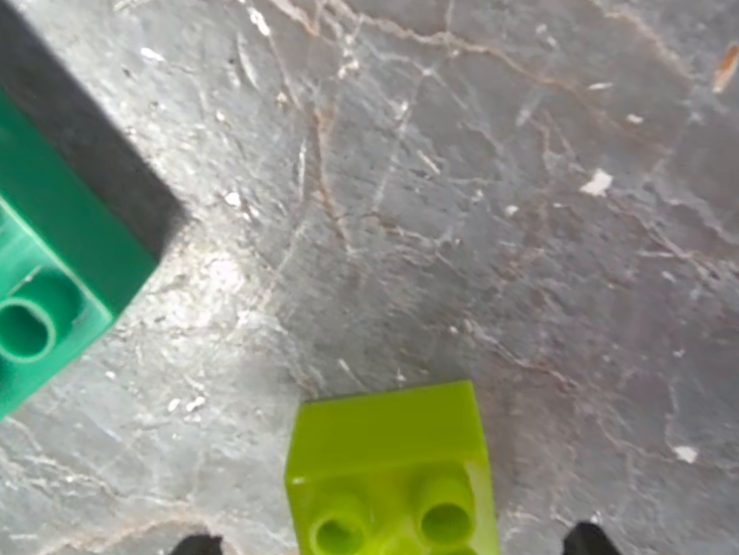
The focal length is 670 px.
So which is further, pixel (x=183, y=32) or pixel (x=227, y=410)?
pixel (x=227, y=410)

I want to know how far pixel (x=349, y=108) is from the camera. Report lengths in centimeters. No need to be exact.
roughly 10 cm

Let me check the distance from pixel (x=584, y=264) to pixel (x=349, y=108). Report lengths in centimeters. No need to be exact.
roughly 5 cm

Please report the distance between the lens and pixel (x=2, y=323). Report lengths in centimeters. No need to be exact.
roughly 9 cm

